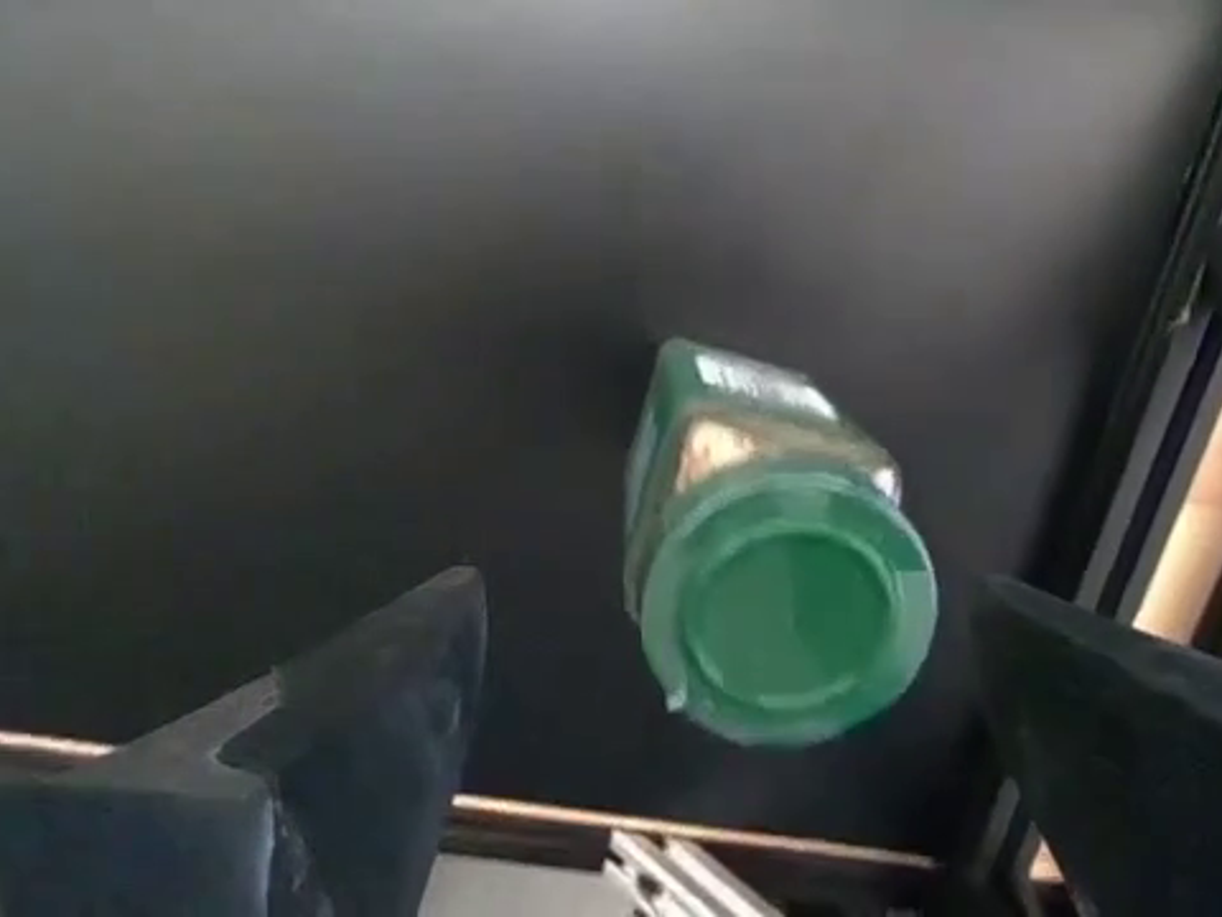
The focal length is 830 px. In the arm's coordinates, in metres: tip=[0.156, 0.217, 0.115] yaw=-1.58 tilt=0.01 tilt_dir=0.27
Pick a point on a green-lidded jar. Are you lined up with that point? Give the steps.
Green-lidded jar: at (775, 574)
Going straight down, the gripper lands at: (722, 545)
Offset right in the image ≈ 0.009 m
Offset up in the image ≈ -0.005 m
Image right, in the arm's axes = (cos(yaw), sin(yaw)) = (cos(-1.58), sin(-1.58)) = (-0.009, -1.000)
Image up, in the arm's axes = (-sin(yaw), cos(yaw)) = (1.000, -0.009)
Move = offset right × image right + offset up × image up = 0.009 × (-0.009, -1.000) + (-0.005) × (1.000, -0.009) = (-0.005, -0.009) m
Target = tip + move = (0.156, 0.217) + (-0.005, -0.009) = (0.151, 0.208) m
Length of the move = √((-0.005)² + (-0.009)²) = 0.010 m
Lined up (within 0.02 m)? 0.010 < 0.02, so yes
